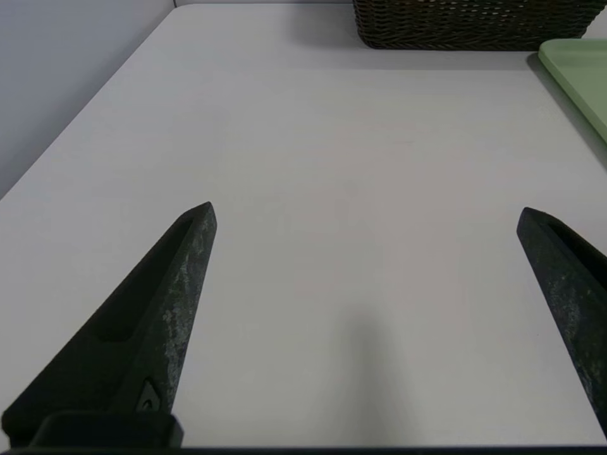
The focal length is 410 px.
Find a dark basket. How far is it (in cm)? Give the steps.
Location: (400, 24)
Opposite edges: (357, 25), (587, 25)
Size in pixels = 587 - 357 = 230 px
Physical size: about 23.2 cm
Distance from the camera = focal length * physical size / size in pixels = 410 * 23.2 / 230 = 41.4 cm
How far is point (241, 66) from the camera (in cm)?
41.0
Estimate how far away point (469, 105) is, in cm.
35.0
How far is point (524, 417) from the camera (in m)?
0.17
